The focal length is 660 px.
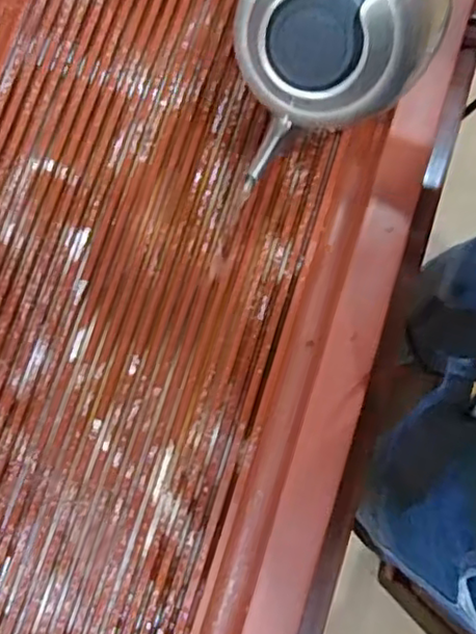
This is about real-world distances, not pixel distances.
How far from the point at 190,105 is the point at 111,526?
0.371m

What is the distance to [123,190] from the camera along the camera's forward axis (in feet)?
1.898

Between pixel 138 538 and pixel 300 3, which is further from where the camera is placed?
pixel 138 538

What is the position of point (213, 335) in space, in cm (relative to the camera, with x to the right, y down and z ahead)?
(-2.3, 1.4, 57.1)

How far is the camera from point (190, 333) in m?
0.569

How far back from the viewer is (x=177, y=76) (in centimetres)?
59.2

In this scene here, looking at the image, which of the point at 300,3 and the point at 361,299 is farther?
the point at 361,299

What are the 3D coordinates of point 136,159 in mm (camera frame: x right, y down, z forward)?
(-93, -144, 582)

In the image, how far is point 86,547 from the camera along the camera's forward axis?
21.64 inches

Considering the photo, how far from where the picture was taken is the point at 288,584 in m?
0.559

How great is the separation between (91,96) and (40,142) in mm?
65

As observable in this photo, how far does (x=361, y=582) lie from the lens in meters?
1.310

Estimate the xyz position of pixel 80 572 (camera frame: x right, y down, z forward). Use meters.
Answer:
(-0.130, 0.205, 0.549)

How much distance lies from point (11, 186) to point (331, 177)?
0.285 m

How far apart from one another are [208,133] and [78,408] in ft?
0.880

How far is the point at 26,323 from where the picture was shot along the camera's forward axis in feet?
1.837

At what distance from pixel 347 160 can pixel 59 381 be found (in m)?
0.317

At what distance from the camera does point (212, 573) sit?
1.822ft

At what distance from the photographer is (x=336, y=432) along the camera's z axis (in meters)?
0.572

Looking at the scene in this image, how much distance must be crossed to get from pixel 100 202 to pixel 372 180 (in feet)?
0.800
